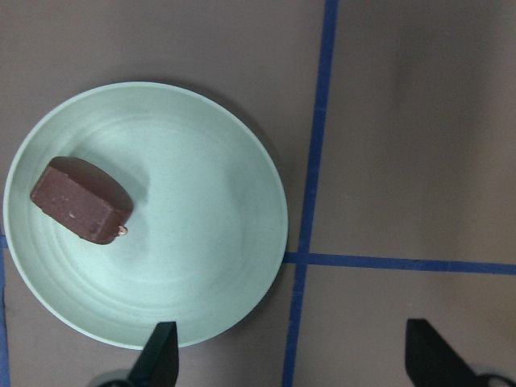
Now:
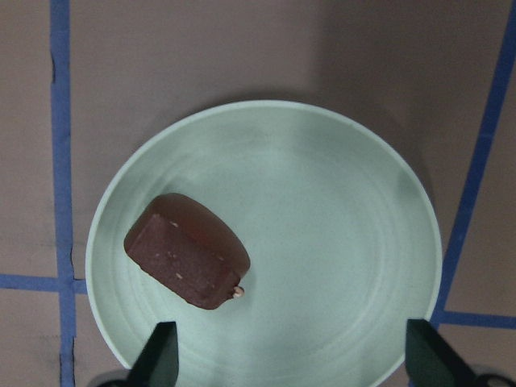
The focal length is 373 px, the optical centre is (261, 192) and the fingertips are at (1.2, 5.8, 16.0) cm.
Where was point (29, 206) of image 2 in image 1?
out of view
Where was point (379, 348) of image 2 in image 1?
[253, 284]
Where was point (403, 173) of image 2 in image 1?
[250, 140]
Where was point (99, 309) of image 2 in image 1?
[17, 252]
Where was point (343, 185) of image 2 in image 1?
[212, 151]
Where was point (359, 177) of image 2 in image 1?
[223, 144]
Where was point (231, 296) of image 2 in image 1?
[117, 234]
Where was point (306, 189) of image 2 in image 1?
[183, 155]
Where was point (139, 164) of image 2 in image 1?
[43, 135]
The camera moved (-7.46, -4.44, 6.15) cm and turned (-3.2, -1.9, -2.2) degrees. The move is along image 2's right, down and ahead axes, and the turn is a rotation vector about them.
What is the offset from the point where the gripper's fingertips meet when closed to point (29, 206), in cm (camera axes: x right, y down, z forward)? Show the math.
Match in image 1: out of view, so can't triangulate
Depth ≈ 21.9 cm
Right of the camera = (x − centre x) × depth / focal length = (29 − 261) × 21.9 / 373 = -13.6 cm
Down from the camera = (y − centre y) × depth / focal length = (206 − 192) × 21.9 / 373 = 0.8 cm
Offset = (right, down, depth) − fingertips = (-13.6, 0.8, 21.9) − (1.2, 5.8, 16.0) = (-14.8, -5.0, 5.9) cm
Is that point where the fingertips would close? no
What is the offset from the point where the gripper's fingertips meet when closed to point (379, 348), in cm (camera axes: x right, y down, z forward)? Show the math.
Match in image 1: (253, 284)
Lens distortion: small
Without the rotation = (253, 284) rotated by (3.2, 1.9, 2.2) degrees = (262, 262)
Shift in x = 262 − 379 = -117 px
Pixels from centre = 262 − 261 = 1 px
Depth = (focal length × move right − pixels from centre × move ahead) / shift = (373 × (-7.46) − 1 × 6.15) / (-117) = (-2782.58 − 6.15) / (-117) = -2788.73 / (-117) = 23.8 cm
Right of the camera = (x − centre x) × depth / focal length = (379 − 261) × 23.8 / 373 = 7.5 cm
Down from the camera = (y − centre y) × depth / focal length = (348 − 192) × 23.8 / 373 = 10.0 cm
Offset = (right, down, depth) − fingertips = (7.5, 10.0, 23.8) − (1.2, 5.8, 16.0) = (6.3, 4.2, 7.8) cm
Is that point where the fingertips would close? no
